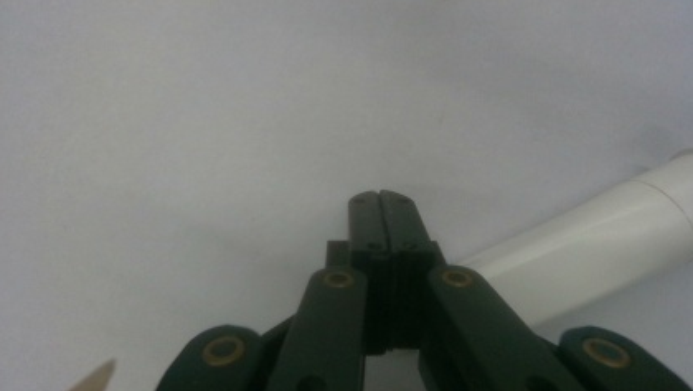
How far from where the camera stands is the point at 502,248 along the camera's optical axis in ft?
0.344

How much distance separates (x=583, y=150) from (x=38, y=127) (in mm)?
193

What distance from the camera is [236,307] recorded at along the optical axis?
12.1 cm

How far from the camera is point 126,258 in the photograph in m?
0.126

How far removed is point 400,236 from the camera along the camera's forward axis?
0.081 m

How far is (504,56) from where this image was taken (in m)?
0.118

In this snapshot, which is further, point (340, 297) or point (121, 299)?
point (121, 299)

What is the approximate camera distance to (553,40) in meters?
0.118

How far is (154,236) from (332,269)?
8.1 centimetres

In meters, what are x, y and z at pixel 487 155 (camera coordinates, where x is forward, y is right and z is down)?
(0.116, 0.046, -0.013)

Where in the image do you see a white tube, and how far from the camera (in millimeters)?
[591,238], 110 millimeters

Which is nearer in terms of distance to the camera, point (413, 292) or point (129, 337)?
point (413, 292)

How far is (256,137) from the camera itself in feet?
0.407

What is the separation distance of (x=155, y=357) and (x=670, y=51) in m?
0.198

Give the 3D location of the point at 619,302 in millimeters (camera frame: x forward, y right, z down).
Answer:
(115, 88, 35)

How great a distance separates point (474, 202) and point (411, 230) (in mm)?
42

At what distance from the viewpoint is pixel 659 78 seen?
0.372 feet
